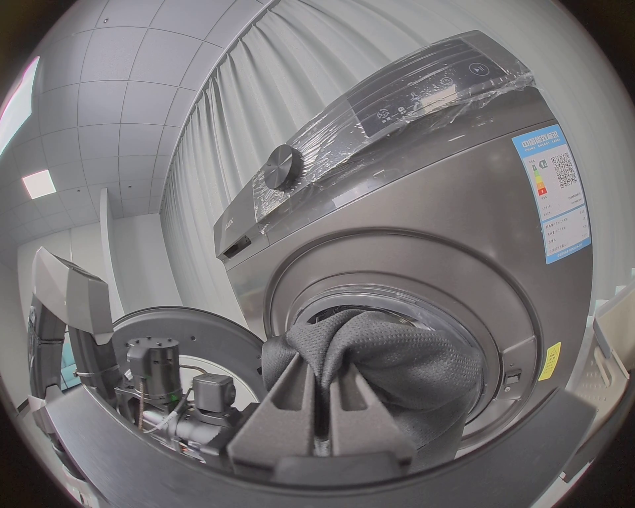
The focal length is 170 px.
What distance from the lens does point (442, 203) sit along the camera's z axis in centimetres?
12.4

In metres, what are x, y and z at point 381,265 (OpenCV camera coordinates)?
(0.068, 0.012, 0.179)

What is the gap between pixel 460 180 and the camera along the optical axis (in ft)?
0.361

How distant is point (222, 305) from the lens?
1669 mm

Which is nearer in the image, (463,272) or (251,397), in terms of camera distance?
(463,272)

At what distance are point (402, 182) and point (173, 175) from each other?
144.43 inches

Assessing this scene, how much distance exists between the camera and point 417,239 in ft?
0.484

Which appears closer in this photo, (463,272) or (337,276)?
(463,272)

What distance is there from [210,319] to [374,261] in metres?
0.300

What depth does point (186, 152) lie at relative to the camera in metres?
1.737

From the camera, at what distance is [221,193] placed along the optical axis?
1.246m

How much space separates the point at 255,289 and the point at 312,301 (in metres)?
0.137

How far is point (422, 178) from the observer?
12.8 centimetres

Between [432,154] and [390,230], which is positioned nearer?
[432,154]

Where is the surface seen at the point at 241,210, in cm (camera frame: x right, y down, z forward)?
(-13.9, -7.8, 29.1)

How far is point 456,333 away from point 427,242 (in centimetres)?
10.3

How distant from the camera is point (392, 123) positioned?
0.402ft
